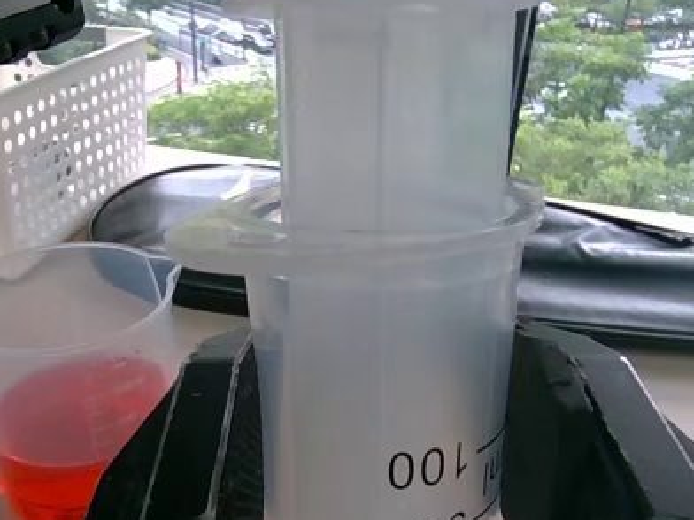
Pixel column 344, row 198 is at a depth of 8.3 centimetres.
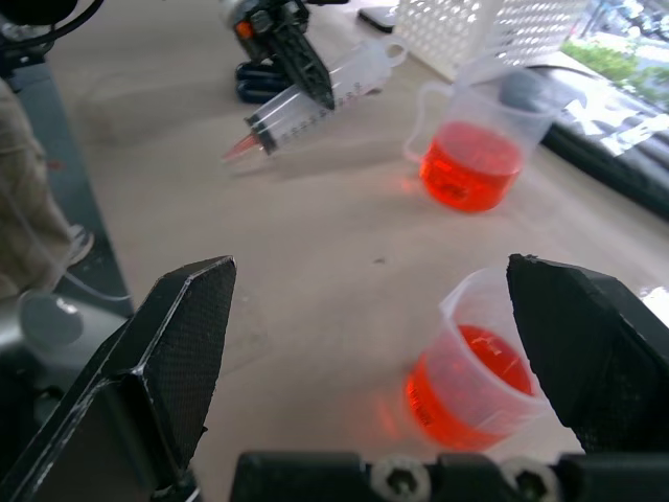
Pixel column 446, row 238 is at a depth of 35.0 centimetres.
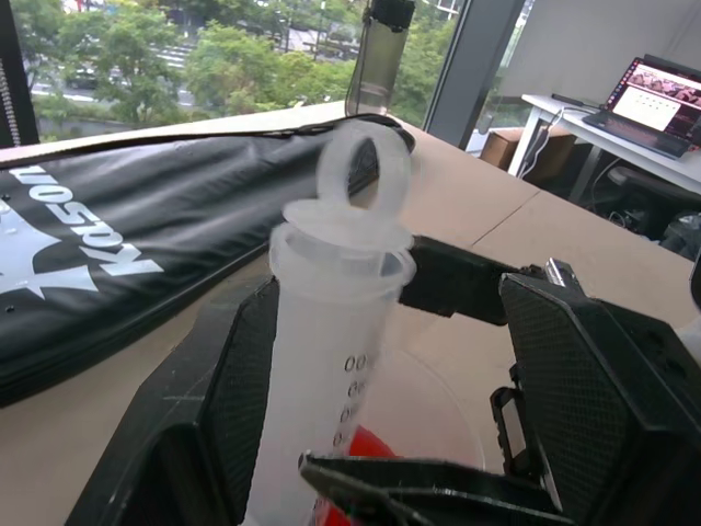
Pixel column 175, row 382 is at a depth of 6.3 centimetres.
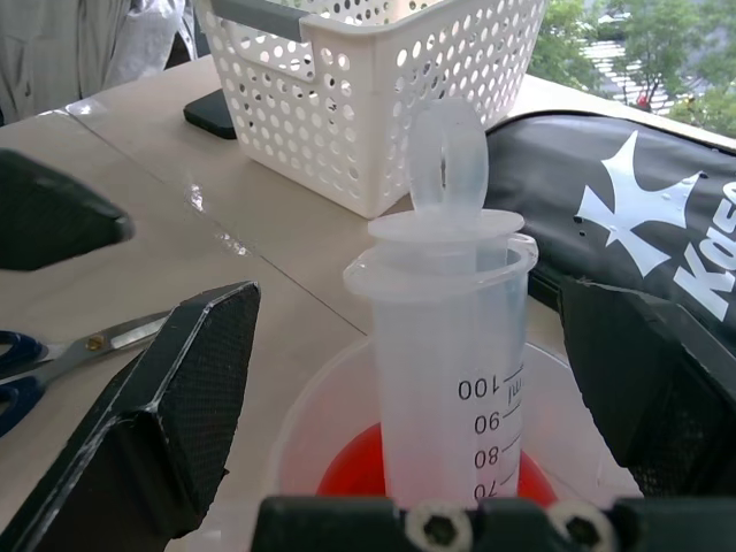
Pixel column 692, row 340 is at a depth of 6.4 centimetres.
